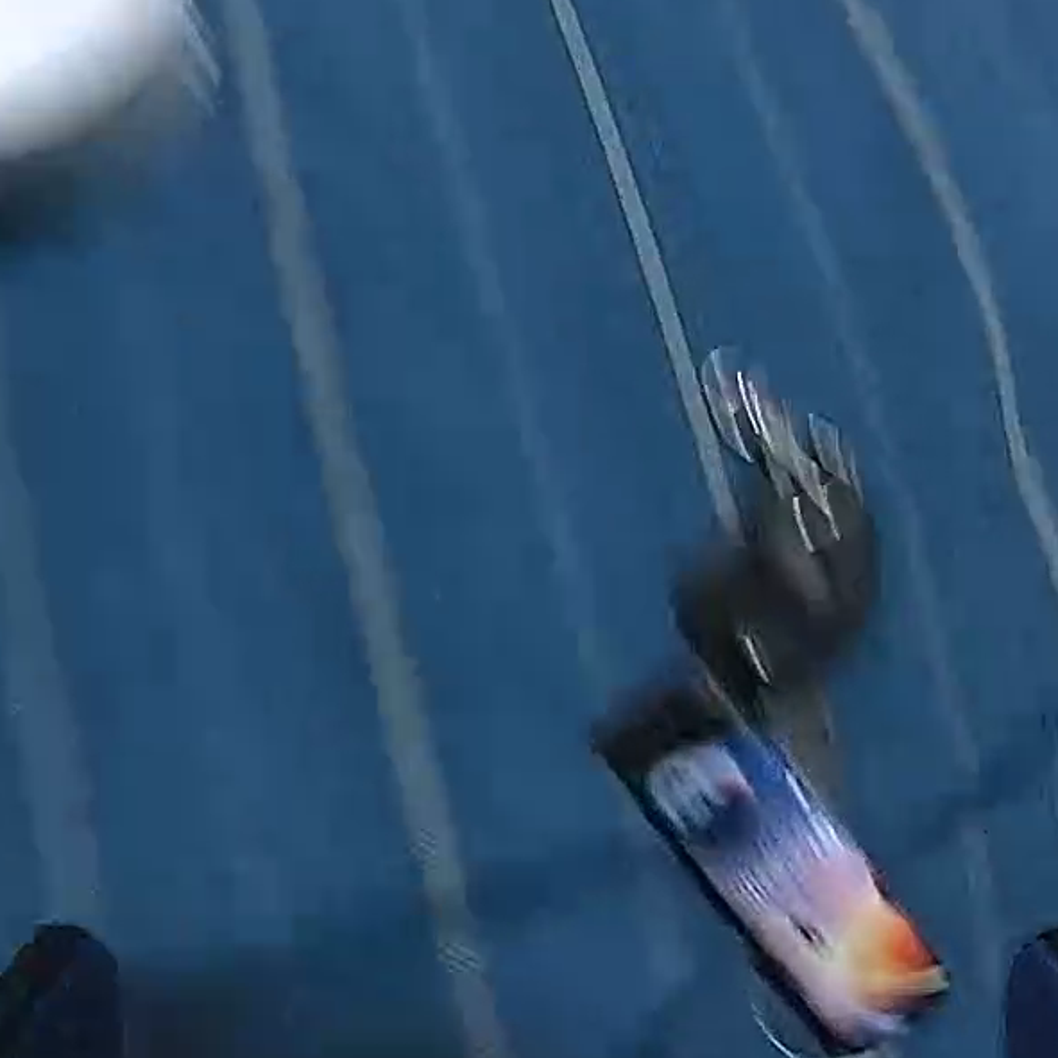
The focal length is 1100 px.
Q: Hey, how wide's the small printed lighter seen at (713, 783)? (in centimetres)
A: Close to 3 centimetres.
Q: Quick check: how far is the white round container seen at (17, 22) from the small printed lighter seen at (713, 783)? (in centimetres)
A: The distance is about 20 centimetres.
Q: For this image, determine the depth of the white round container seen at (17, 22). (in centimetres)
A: 17 centimetres from the camera.
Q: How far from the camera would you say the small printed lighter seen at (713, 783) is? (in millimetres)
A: 199 millimetres or so.
